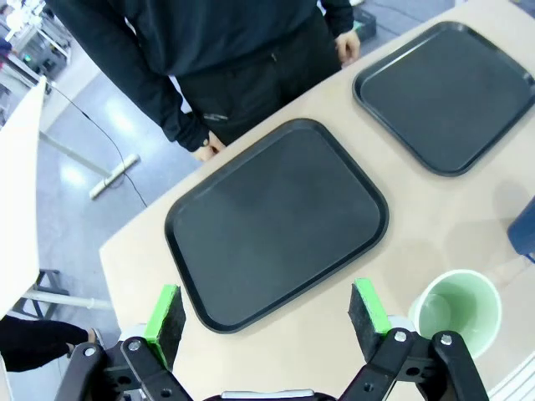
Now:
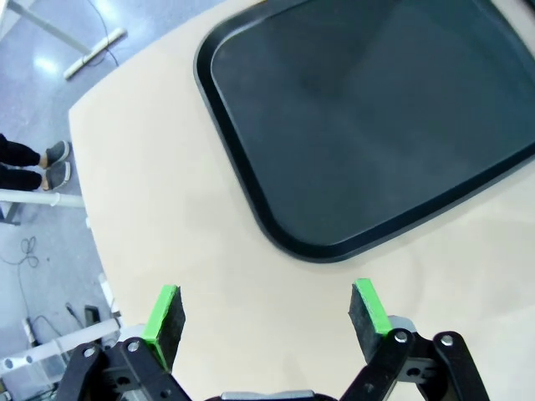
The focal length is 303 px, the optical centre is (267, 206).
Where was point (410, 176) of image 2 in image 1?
[274, 284]
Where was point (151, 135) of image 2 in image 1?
[147, 270]
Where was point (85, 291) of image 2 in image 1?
hidden
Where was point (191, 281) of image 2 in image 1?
hidden
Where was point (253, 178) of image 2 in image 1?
[196, 292]
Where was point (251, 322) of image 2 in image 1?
[201, 368]
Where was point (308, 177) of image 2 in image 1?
[222, 290]
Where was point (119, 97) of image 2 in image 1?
[128, 246]
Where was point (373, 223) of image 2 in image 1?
[255, 312]
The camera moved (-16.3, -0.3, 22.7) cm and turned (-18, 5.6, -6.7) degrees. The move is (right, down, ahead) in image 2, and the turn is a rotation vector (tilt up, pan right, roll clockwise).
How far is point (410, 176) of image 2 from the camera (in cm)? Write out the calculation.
Same point in image 1: (274, 284)
Lens distortion: too large to triangulate
Estimated depth ≈ 24.0 cm
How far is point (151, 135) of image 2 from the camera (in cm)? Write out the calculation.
Same point in image 1: (147, 270)
Lens distortion: too large to triangulate
Estimated depth ≈ 30.0 cm
